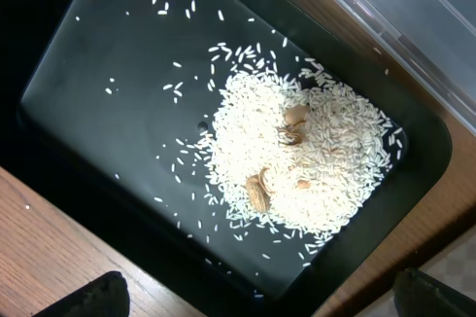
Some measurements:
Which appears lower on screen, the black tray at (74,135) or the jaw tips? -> the jaw tips
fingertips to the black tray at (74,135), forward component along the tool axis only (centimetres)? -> 15.6
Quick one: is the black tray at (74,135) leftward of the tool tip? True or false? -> true
